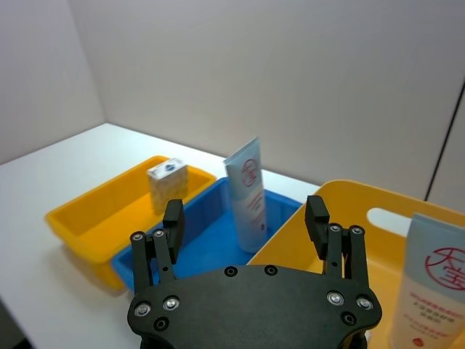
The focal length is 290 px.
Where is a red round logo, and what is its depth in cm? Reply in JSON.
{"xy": [249, 169], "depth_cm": 36.7}
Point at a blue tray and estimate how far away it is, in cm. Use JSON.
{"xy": [211, 245], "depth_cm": 46.4}
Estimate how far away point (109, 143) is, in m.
0.84
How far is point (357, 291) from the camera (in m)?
0.11
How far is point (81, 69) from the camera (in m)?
0.88
